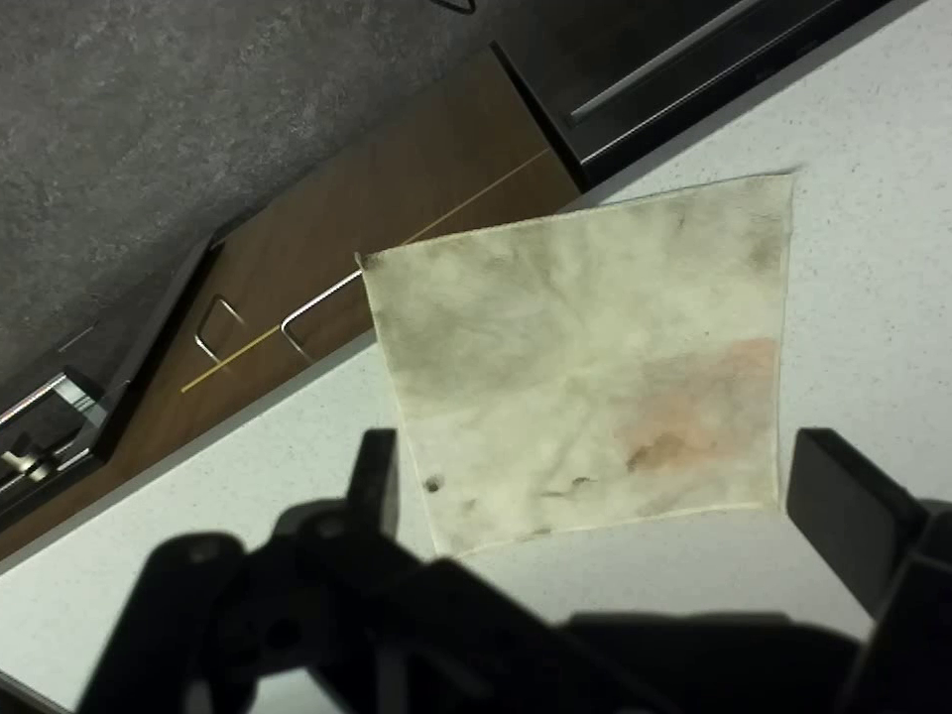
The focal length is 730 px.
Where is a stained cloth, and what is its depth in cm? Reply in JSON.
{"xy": [591, 366], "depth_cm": 54.6}
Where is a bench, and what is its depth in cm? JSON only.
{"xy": [932, 247], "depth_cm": 50.7}
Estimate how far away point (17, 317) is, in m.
1.499
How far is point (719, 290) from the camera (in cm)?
51.6
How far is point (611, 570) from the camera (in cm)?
67.5
